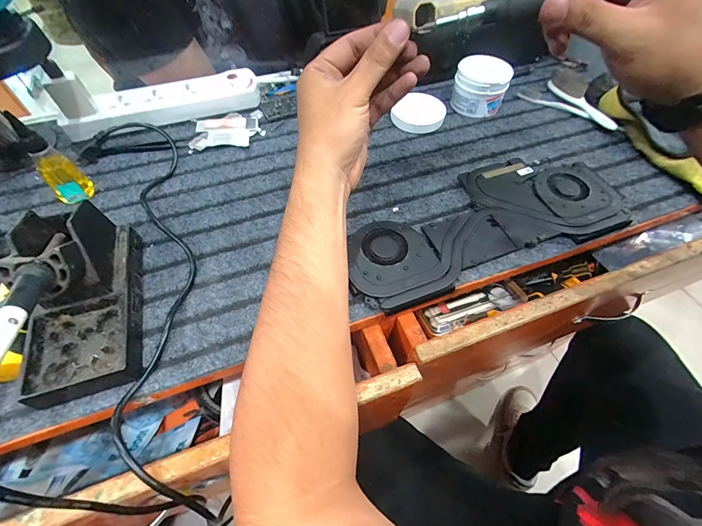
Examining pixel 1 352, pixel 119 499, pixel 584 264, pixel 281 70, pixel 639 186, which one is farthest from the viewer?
pixel 281 70

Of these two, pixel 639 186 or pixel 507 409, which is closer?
pixel 639 186

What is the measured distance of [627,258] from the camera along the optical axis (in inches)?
18.57

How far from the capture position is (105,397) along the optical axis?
27.9 centimetres

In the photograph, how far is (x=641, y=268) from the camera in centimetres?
36.6

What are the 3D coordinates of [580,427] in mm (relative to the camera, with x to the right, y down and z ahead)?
(517, 370, 758)

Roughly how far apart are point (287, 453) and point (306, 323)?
3.05 inches

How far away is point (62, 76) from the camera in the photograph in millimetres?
409

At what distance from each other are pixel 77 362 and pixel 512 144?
1.825 ft

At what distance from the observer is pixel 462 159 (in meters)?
0.453

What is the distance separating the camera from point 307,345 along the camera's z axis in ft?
0.732

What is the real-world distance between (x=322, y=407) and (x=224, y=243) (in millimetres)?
226

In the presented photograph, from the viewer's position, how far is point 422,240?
0.364m

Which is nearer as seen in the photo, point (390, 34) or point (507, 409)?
point (390, 34)

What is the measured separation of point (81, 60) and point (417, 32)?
4.342ft

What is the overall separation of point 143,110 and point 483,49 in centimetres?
49.1

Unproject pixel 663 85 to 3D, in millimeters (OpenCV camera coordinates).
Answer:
(233, -132, 251)

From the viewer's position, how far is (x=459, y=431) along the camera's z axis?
97.0 cm

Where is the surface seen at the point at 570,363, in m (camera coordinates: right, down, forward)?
(0.501, 0.230, 0.770)

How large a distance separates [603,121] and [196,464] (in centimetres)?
65.1

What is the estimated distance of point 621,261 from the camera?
47.1 centimetres

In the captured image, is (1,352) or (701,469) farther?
(701,469)

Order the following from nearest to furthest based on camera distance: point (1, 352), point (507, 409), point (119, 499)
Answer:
1. point (1, 352)
2. point (119, 499)
3. point (507, 409)
